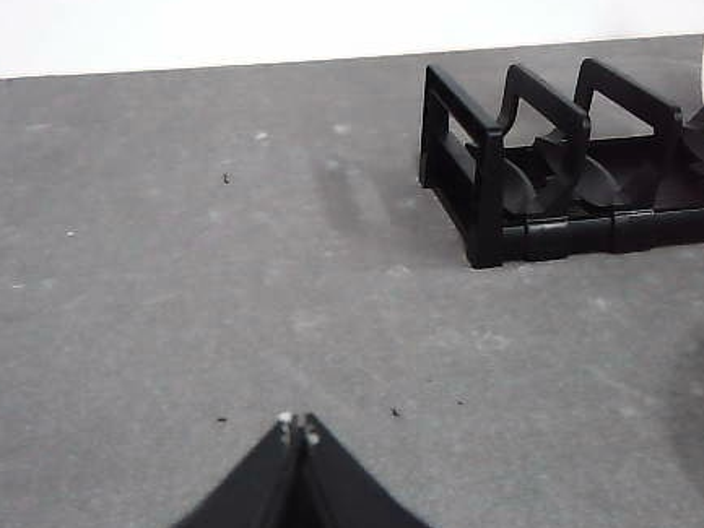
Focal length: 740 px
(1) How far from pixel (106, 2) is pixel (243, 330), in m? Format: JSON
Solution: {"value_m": 0.46}
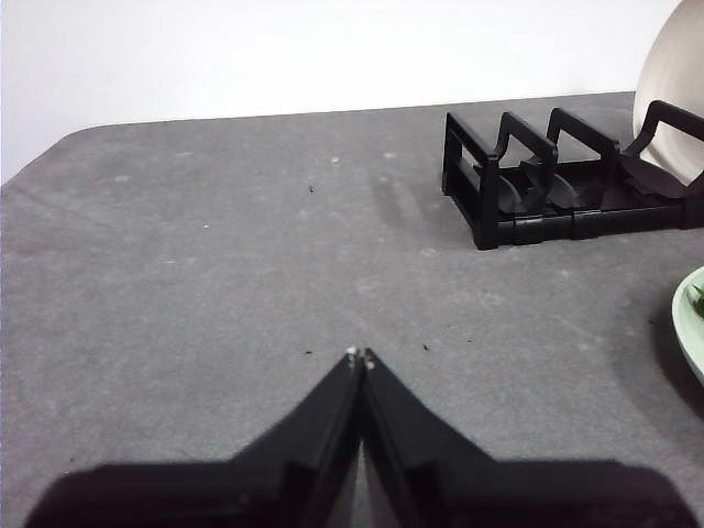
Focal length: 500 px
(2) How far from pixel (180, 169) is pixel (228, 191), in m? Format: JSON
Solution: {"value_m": 0.09}
